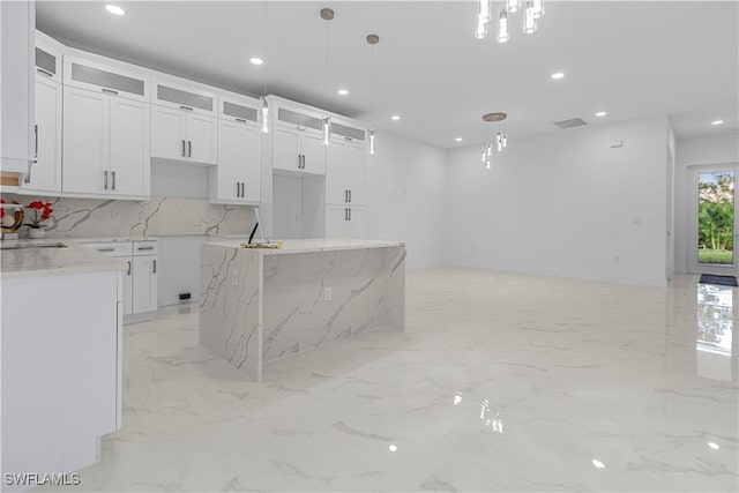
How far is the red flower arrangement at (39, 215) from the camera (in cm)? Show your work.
Opposite edges: (25, 207), (53, 207)
Actual size ~ 27.0 cm
Apparent size = 53 - 25 = 28 px
Focal length ~ 380 px
Depth = focal length * actual size / apparent size = 380 * 27.0 / 28 = 366.4 cm
